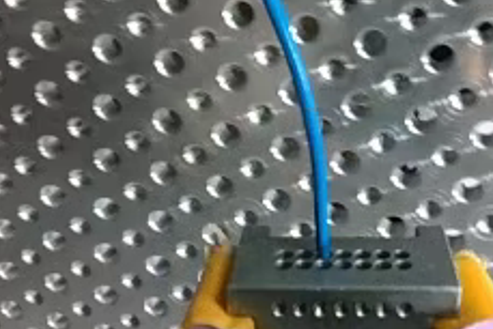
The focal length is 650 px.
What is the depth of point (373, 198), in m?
0.215
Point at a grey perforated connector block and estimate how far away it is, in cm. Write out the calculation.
Pixel: (373, 293)
Opposite edges: (231, 281), (457, 281)
Size in pixels = 457 - 231 = 226 px
Physical size ~ 4.0 cm
Distance = focal length * physical size / size in pixels = 650 * 4.0 / 226 = 11.5 cm
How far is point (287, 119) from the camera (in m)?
0.204
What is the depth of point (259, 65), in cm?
19.7
